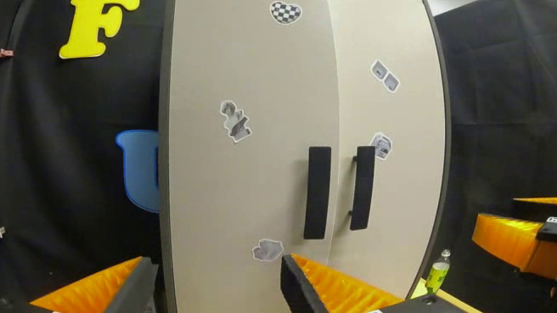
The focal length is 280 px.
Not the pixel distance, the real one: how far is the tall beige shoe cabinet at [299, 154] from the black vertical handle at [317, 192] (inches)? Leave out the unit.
2.7

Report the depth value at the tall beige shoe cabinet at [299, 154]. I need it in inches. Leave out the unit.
16.2

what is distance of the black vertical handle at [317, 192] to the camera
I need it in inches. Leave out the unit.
15.8

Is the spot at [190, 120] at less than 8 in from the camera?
no

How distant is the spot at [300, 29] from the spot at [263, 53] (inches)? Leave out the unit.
3.1

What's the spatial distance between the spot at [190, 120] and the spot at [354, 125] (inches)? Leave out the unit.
10.2

